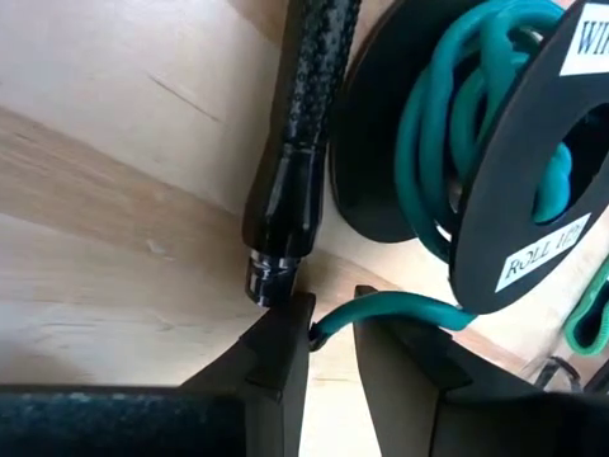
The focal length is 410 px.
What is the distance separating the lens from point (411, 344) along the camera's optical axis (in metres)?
0.071

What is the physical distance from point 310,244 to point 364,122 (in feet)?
0.094

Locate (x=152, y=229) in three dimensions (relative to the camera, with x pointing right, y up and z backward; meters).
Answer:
(-0.029, 0.000, -0.077)

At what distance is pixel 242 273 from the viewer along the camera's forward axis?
96mm

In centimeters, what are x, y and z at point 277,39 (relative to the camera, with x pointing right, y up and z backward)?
(-0.5, 3.3, -7.2)

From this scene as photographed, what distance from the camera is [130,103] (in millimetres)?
63

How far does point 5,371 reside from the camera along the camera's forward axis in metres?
0.073

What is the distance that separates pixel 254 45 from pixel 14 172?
43mm

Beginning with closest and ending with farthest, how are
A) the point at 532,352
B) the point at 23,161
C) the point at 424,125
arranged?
the point at 23,161 < the point at 424,125 < the point at 532,352

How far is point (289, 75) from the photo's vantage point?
0.070 m

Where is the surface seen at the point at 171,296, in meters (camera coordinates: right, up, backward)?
(-0.029, -0.015, -0.087)

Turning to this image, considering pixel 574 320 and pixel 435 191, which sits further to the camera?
pixel 574 320

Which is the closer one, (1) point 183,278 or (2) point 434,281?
(1) point 183,278

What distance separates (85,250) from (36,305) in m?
0.013

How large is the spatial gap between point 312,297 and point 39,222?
57 mm

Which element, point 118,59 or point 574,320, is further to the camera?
point 574,320

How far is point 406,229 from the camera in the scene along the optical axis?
12.0cm

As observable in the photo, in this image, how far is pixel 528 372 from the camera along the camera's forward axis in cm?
28.9

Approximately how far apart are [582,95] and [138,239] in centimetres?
8.3

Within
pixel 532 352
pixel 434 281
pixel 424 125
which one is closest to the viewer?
pixel 424 125

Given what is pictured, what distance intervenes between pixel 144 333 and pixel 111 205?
3.2 centimetres

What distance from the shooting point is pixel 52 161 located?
0.061 meters

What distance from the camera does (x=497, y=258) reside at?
0.083 metres
